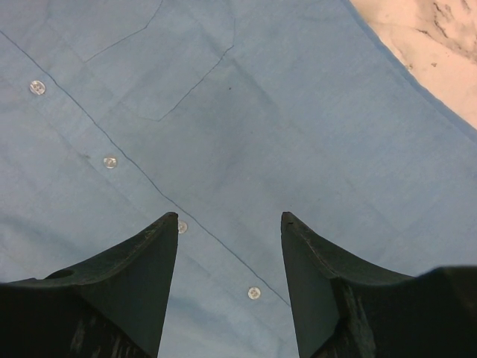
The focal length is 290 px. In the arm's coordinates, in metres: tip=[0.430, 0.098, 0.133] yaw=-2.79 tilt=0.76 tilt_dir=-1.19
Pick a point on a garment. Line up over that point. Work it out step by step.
Garment: pixel (239, 112)
Where the gripper would land: (237, 189)
Offset right in the image ≈ 0.003 m
Offset up in the image ≈ 0.066 m
Image right, in the arm's axes = (cos(yaw), sin(yaw)) = (cos(-2.79), sin(-2.79)) = (-0.939, -0.344)
Image up, in the arm's axes = (-sin(yaw), cos(yaw)) = (0.344, -0.939)
Move = offset right × image right + offset up × image up = 0.003 × (-0.939, -0.344) + 0.066 × (0.344, -0.939) = (0.020, -0.063) m
Goal = tip + move = (0.430, 0.098) + (0.020, -0.063) = (0.450, 0.035) m
Distance to move = √(0.020² + (-0.063)²) = 0.066 m
Lined up before moving (within 0.02 m)? 0.066 ≥ 0.02, so no
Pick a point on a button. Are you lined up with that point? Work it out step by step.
Button: pixel (37, 86)
Where the gripper would land: (237, 189)
Offset right in the image ≈ -0.174 m
Offset up in the image ≈ 0.092 m
Image right, in the arm's axes = (cos(yaw), sin(yaw)) = (cos(-2.79), sin(-2.79)) = (-0.939, -0.344)
Image up, in the arm's axes = (-sin(yaw), cos(yaw)) = (0.344, -0.939)
Move = offset right × image right + offset up × image up = -0.174 × (-0.939, -0.344) + 0.092 × (0.344, -0.939) = (0.195, -0.027) m
Goal = tip + move = (0.430, 0.098) + (0.195, -0.027) = (0.625, 0.071) m
Distance to move = √(0.195² + (-0.027)²) = 0.197 m
Lined up (within 0.02 m)? 0.197 ≥ 0.02, so no
